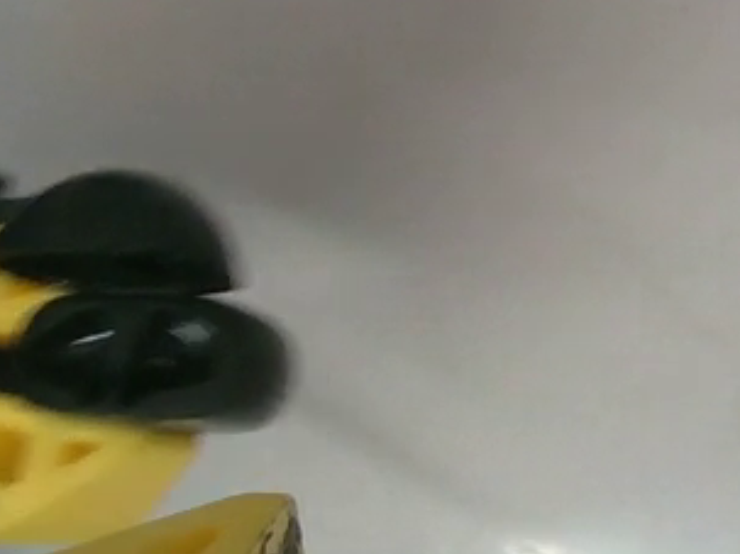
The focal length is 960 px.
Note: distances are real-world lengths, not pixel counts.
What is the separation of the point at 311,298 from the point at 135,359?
0.557 ft

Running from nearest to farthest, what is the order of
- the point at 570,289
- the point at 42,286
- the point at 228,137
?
1. the point at 42,286
2. the point at 570,289
3. the point at 228,137

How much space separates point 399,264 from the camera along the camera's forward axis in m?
0.31

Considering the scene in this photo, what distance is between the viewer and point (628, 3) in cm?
25.1

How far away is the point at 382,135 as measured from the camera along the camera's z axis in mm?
311

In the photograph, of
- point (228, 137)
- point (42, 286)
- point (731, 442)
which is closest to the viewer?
point (42, 286)

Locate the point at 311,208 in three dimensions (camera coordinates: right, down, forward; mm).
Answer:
(-19, -24, 332)

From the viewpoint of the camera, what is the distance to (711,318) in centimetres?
23.7

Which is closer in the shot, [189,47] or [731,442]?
[731,442]

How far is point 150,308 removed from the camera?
16.3 centimetres

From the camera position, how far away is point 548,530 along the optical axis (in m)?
0.27

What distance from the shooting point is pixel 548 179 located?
0.883ft

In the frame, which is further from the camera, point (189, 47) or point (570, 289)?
point (189, 47)

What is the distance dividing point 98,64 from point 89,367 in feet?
0.90

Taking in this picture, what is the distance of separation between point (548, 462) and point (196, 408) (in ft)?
0.46

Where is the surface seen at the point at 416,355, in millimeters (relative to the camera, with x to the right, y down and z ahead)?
(15, 24, 302)

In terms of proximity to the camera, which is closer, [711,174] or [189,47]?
[711,174]

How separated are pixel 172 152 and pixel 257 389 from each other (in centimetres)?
24.0

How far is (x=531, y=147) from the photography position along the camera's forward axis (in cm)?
27.3

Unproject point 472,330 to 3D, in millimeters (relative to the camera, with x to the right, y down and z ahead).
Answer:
(31, 16, 287)

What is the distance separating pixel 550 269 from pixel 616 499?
0.213 ft

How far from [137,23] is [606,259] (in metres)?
0.23

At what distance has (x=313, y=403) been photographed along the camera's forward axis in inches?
13.06
